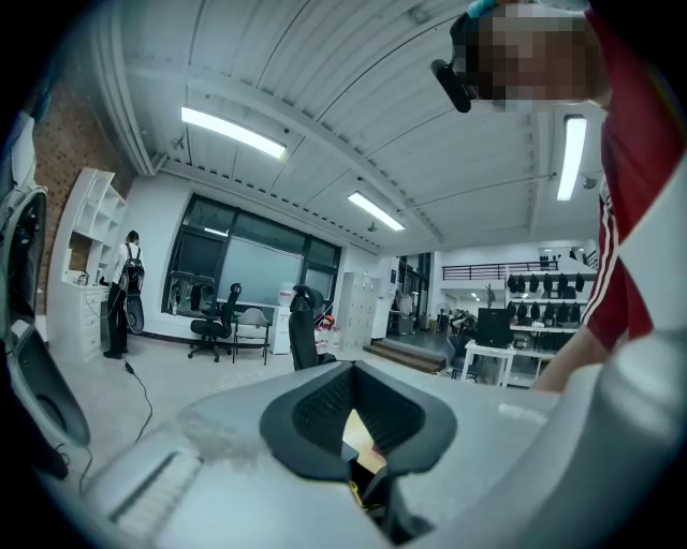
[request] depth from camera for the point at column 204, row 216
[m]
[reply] 2.279 meters.
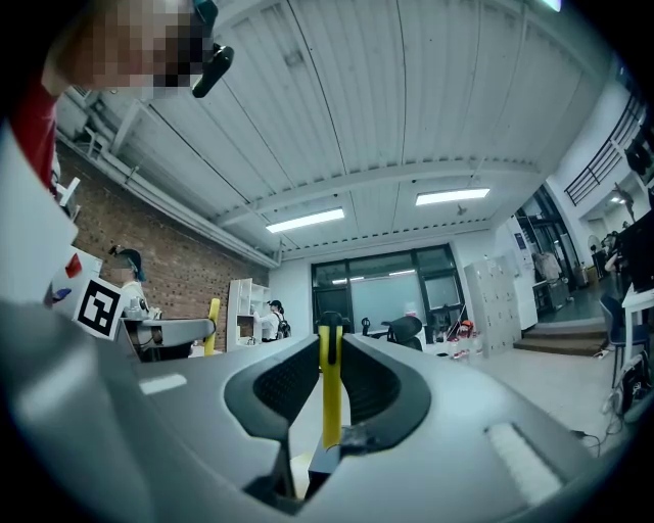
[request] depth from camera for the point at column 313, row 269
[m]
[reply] 3.977 meters.
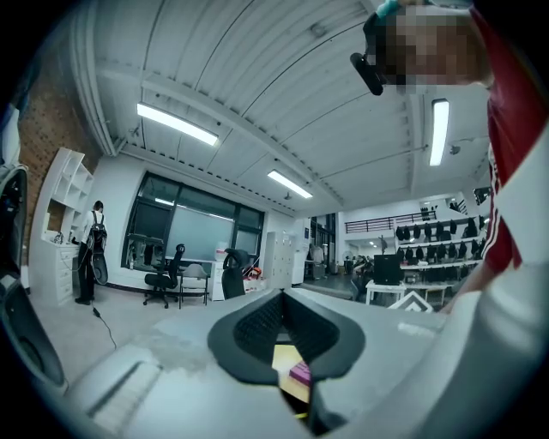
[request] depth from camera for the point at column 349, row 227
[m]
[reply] 5.609 meters.
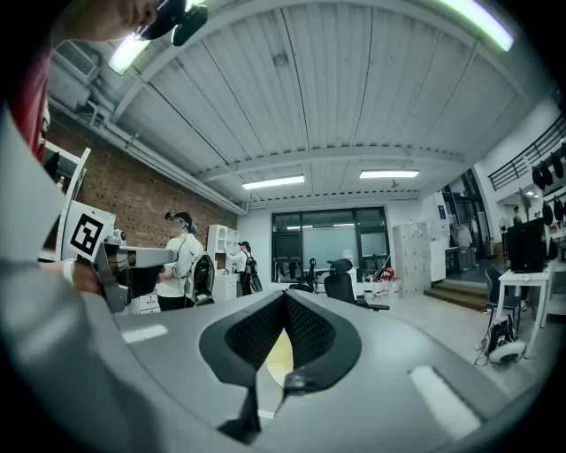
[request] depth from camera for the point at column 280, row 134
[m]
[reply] 1.682 meters.
